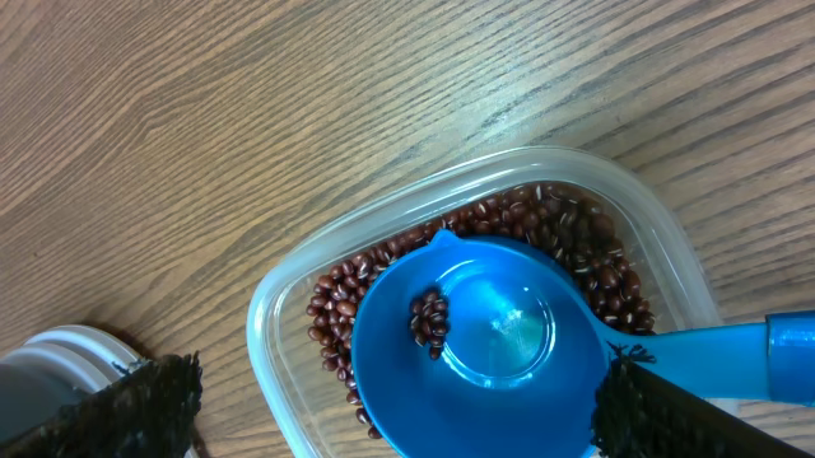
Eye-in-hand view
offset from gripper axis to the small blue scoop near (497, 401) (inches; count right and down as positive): (1.5, 2.6)
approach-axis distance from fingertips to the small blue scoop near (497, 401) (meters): 0.054
